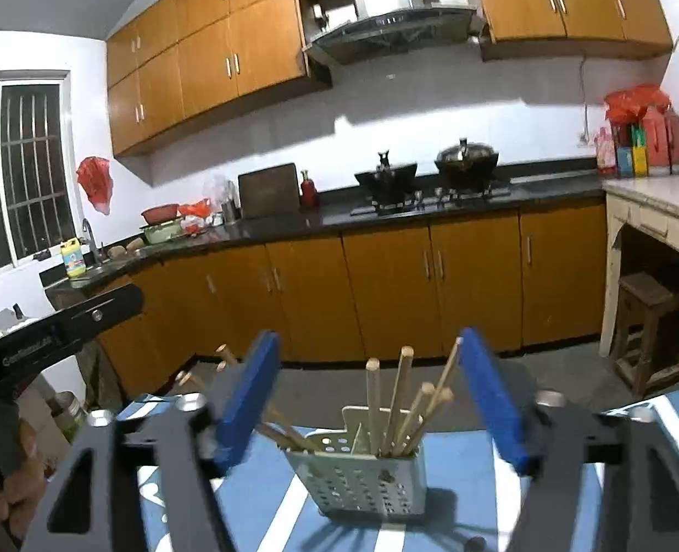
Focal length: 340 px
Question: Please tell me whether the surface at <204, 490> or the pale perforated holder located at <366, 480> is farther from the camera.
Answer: pale perforated holder located at <366, 480>

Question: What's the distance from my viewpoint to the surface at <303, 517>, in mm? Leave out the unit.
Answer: 339

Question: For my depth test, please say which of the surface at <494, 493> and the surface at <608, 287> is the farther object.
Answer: surface at <608, 287>

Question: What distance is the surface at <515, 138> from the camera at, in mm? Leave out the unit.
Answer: 1555

